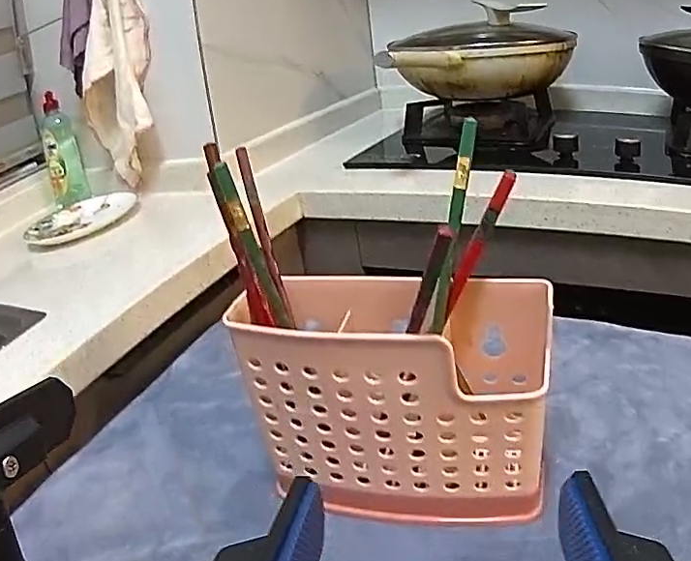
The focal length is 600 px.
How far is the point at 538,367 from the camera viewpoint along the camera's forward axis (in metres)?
0.337

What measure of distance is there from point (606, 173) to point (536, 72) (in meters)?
0.225

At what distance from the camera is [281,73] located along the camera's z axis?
1026mm

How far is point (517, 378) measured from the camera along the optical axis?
354 mm

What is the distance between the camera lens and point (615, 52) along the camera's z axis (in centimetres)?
107.4

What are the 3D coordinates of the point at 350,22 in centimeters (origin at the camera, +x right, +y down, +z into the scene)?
(-0.4, -56.0, 122.3)

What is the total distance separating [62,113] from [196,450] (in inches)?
32.50

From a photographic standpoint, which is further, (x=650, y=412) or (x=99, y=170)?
(x=99, y=170)

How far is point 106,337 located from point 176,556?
0.891 feet

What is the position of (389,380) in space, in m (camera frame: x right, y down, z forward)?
(0.023, 0.053, 0.318)

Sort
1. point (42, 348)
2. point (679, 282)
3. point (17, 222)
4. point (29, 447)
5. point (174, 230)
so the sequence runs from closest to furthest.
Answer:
point (29, 447), point (42, 348), point (679, 282), point (174, 230), point (17, 222)

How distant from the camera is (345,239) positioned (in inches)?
34.10

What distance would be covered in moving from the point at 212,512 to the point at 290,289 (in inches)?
6.65

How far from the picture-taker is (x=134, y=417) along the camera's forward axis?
518 millimetres

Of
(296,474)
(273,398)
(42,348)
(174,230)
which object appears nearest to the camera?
(273,398)

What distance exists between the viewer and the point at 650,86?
3.518ft

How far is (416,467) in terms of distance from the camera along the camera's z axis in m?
0.350

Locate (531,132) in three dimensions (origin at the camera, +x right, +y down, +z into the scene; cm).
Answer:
(29.6, -24.6, 92.9)

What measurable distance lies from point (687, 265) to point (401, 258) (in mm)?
387

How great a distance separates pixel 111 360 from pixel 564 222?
53.8 centimetres

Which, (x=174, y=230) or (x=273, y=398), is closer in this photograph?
(x=273, y=398)

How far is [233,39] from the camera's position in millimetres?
903

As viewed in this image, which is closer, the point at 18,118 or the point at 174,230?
the point at 174,230
